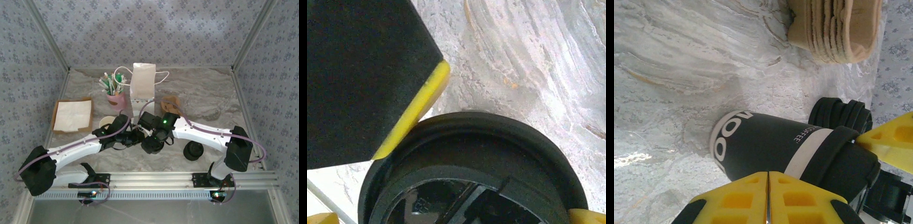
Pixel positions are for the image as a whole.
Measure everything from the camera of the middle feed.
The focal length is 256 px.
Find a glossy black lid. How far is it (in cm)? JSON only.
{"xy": [468, 165], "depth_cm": 7.6}
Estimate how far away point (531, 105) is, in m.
0.196
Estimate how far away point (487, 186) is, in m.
0.076
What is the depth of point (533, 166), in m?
0.087
